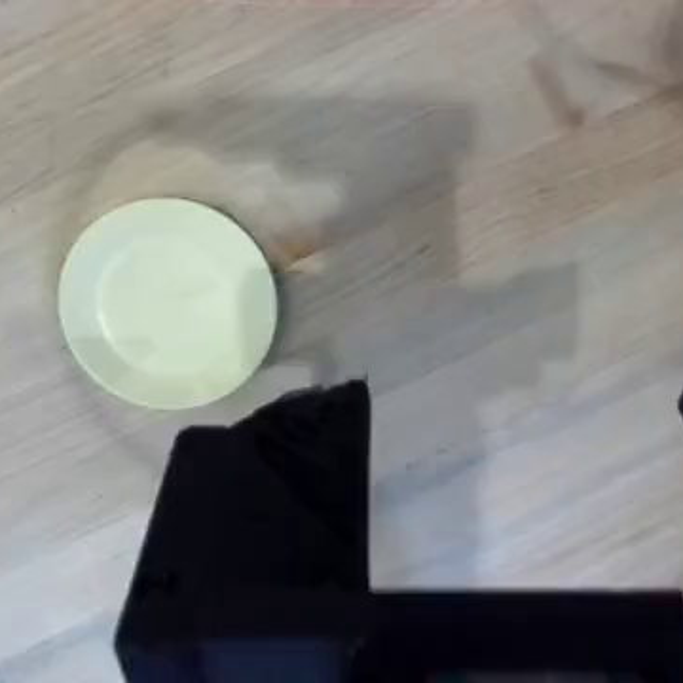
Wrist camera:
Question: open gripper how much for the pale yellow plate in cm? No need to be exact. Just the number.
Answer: 12

